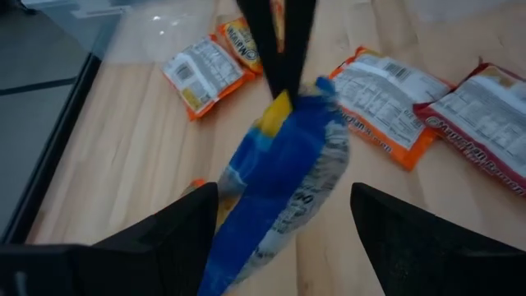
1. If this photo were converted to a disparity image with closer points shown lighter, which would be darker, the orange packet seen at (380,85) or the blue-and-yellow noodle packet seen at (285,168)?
The orange packet.
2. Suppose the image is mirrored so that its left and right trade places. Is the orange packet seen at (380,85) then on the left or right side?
Left.
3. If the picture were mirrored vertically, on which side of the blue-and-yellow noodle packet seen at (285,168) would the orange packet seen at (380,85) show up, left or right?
Right.
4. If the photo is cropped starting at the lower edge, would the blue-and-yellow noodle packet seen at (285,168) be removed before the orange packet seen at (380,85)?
Yes.
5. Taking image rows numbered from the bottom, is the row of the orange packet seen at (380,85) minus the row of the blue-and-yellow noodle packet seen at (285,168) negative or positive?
Positive.
